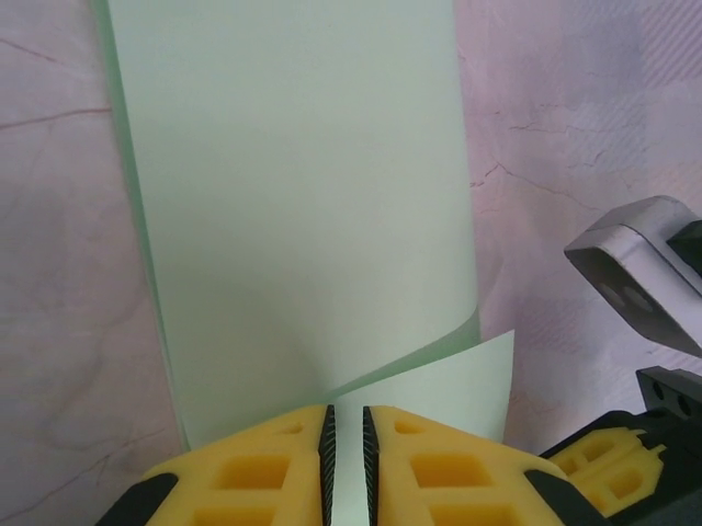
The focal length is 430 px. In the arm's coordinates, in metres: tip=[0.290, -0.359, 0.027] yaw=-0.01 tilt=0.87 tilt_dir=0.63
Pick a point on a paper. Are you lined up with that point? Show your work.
Paper: pixel (291, 130)
Where the gripper would land if lowered straight down: (324, 418)
Error right in the image: about -0.011 m
Error up in the image: about 0.063 m
Image right, in the arm's axes = (cos(yaw), sin(yaw)) = (cos(-0.01), sin(-0.01)) = (1.000, -0.010)
Image up, in the arm's axes = (-sin(yaw), cos(yaw)) = (0.010, 1.000)
Move = error right * image right + error up * image up = -0.011 * (1.000, -0.010) + 0.063 * (0.010, 1.000) = (-0.010, 0.063) m
New position = tip + move = (0.290, -0.359) + (-0.010, 0.063) = (0.280, -0.296) m
Distance to move = sqrt((-0.010)^2 + 0.063^2) = 0.064 m
Lined up (within 0.02 m)? 0.064 >= 0.02, so no
